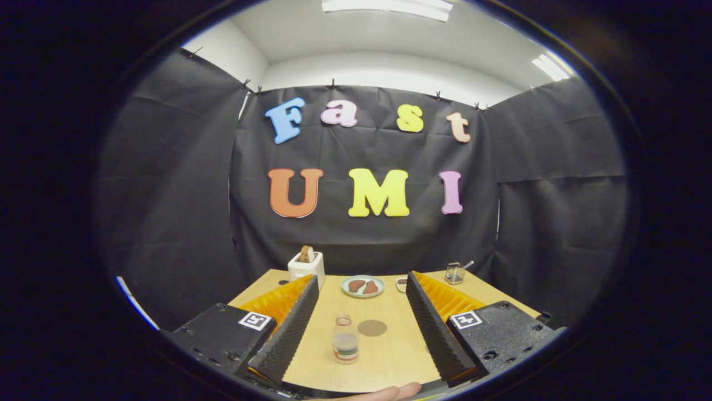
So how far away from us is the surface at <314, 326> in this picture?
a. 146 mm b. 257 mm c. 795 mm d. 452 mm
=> d
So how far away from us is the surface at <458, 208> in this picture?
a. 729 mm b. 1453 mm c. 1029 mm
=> c
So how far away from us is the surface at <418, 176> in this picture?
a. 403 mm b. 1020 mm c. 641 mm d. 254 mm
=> b
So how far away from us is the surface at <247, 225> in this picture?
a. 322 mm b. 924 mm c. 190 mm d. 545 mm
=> b
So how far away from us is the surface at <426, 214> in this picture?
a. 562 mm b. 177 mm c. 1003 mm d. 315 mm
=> c
